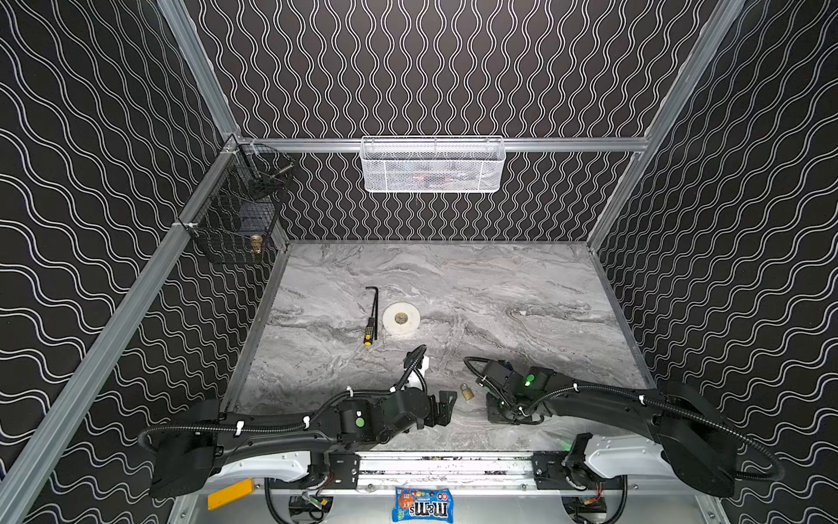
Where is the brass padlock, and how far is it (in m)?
(468, 394), 0.874 m
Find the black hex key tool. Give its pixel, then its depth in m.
(372, 325), 0.989 m
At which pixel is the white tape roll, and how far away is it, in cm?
(391, 325), 99.5 cm
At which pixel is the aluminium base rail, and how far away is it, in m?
(375, 471), 0.770 m
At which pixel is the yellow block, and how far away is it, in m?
(244, 487), 0.725 m
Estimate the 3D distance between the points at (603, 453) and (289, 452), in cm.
55.4
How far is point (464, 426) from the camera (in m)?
0.82
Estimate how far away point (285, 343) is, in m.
0.97
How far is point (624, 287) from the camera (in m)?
1.08
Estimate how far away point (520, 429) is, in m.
0.82
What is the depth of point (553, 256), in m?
1.19
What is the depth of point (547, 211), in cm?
116.0
